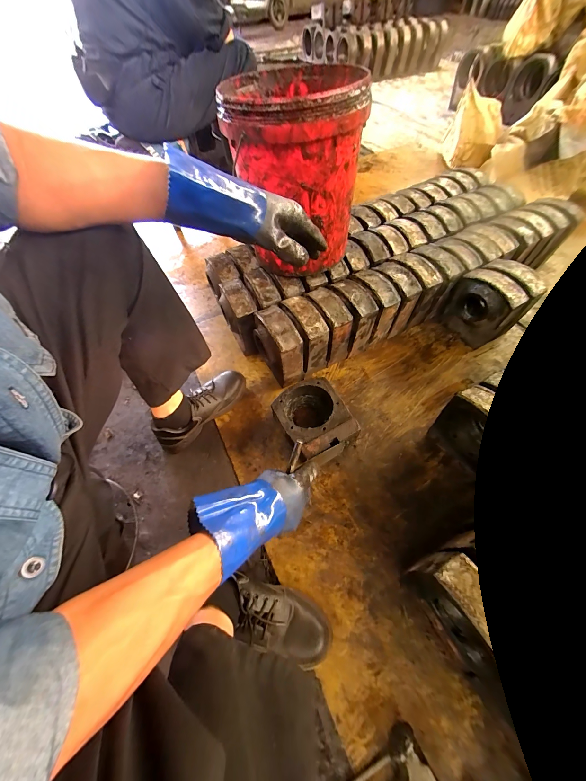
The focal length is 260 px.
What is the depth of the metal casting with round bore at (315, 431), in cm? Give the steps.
Opposite edges: (302, 381), (324, 465)
Physical size ~ 21.9 cm
Size in the image = sqrt((324 - 302)**2 + (465 - 381)**2) = 87 px
Depth = focal length * physical size / size in the image = 260 * 21.9 / 87 = 65.4 cm
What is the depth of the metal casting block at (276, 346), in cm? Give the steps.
Opposite edges: (260, 310), (300, 380)
Physical size ~ 21.8 cm
Size in the image = sqrt((300 - 260)**2 + (380 - 310)**2) = 81 px
Depth = focal length * physical size / size in the image = 260 * 21.8 / 81 = 70.0 cm
